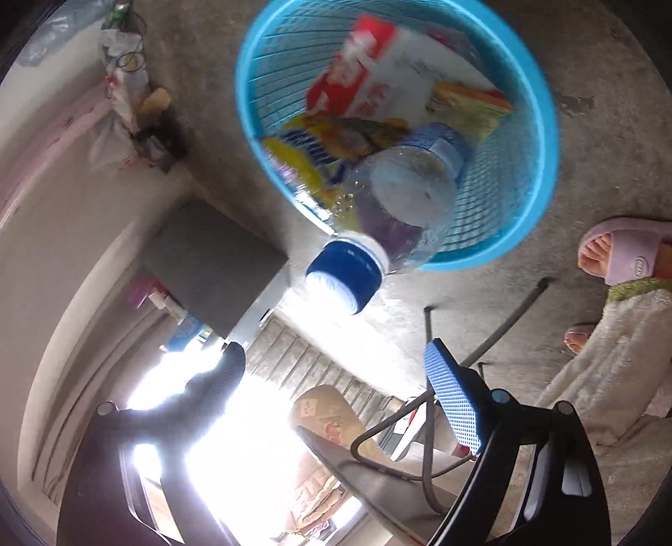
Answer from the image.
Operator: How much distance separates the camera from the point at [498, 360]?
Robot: 69.4 cm.
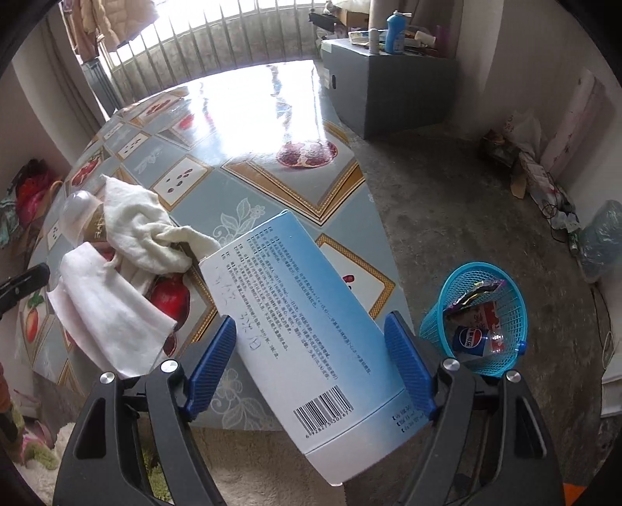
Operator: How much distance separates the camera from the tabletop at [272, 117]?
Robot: 27.3 cm.
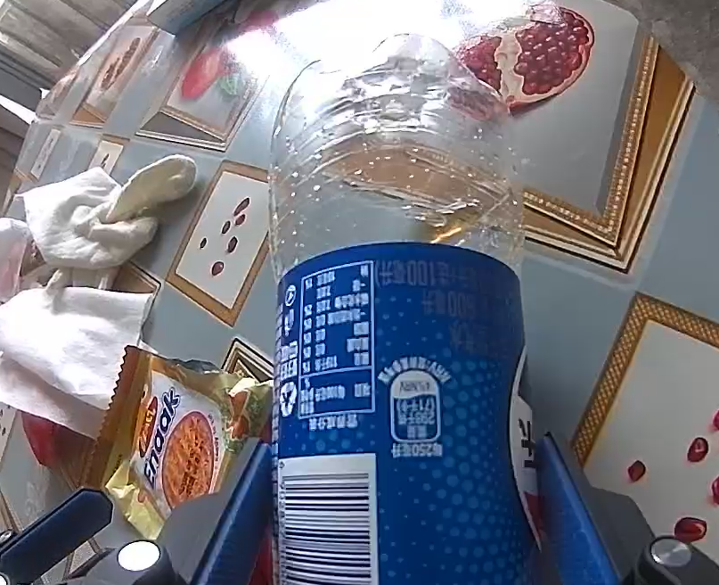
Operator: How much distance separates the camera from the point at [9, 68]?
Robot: 140.8 cm.
